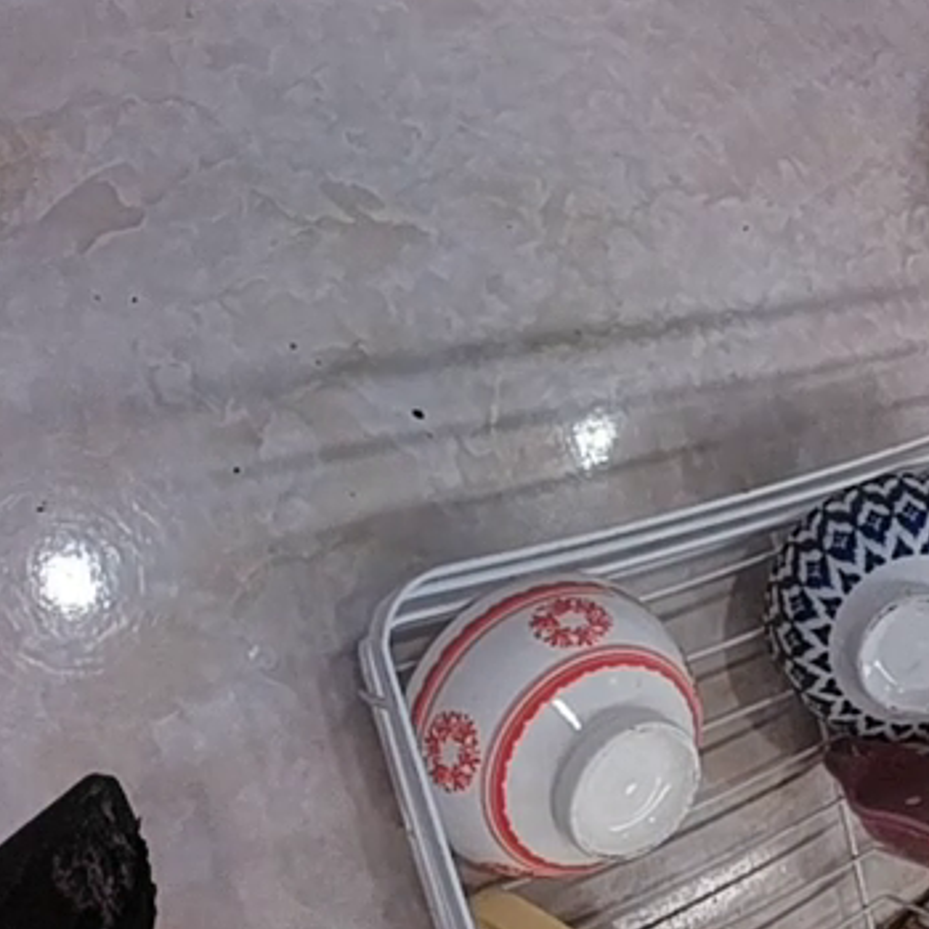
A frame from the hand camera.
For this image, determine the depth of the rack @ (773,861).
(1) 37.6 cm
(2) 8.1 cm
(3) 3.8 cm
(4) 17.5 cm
(1)
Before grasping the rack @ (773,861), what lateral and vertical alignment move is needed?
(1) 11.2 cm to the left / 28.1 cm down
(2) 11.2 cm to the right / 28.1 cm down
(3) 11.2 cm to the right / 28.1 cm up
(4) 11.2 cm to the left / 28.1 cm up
(2)
